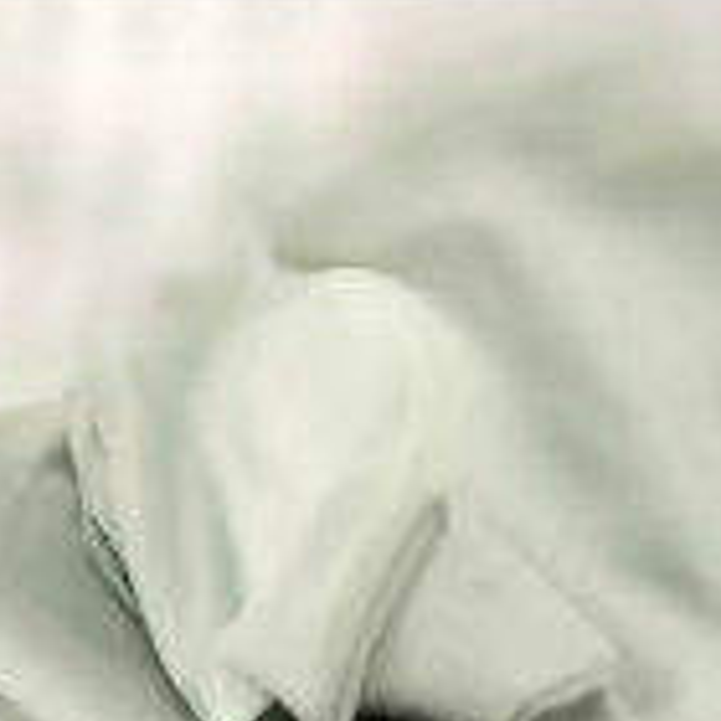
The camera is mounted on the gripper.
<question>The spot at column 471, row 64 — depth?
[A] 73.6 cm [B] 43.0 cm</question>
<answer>[B] 43.0 cm</answer>
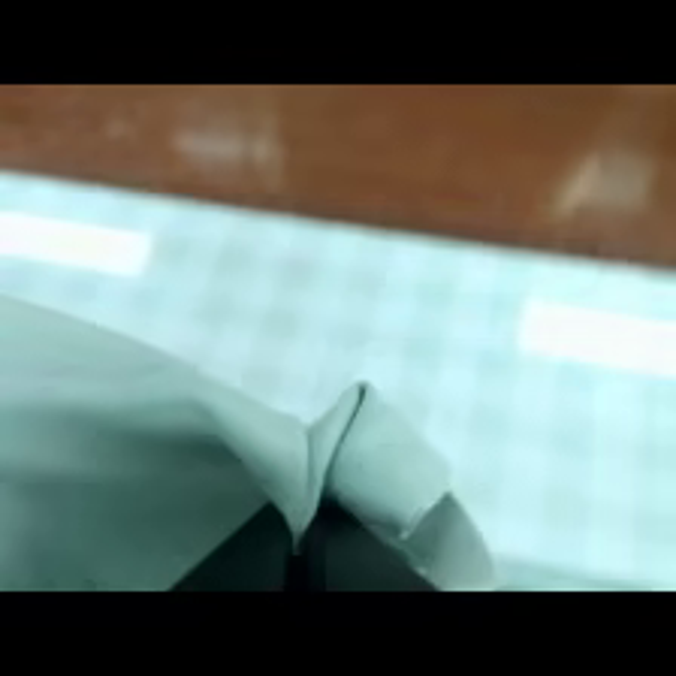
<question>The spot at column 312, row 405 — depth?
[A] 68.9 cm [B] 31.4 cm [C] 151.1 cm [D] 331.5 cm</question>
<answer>[A] 68.9 cm</answer>
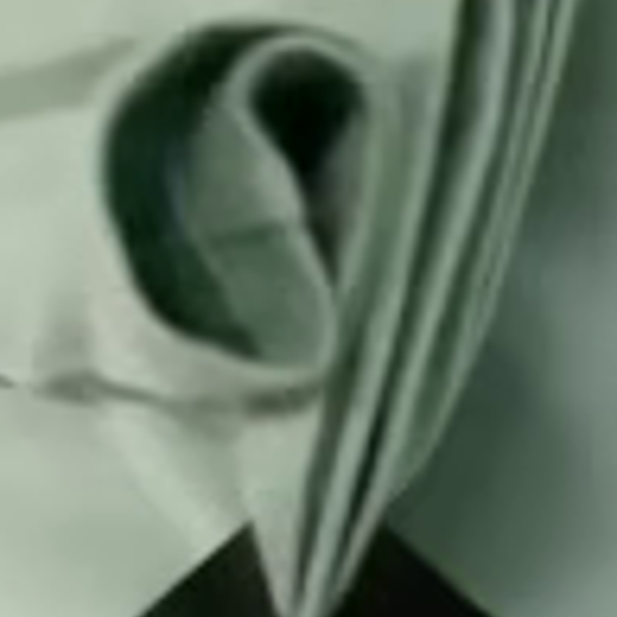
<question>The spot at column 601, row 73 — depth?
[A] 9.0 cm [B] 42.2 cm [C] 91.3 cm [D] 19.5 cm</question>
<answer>[D] 19.5 cm</answer>
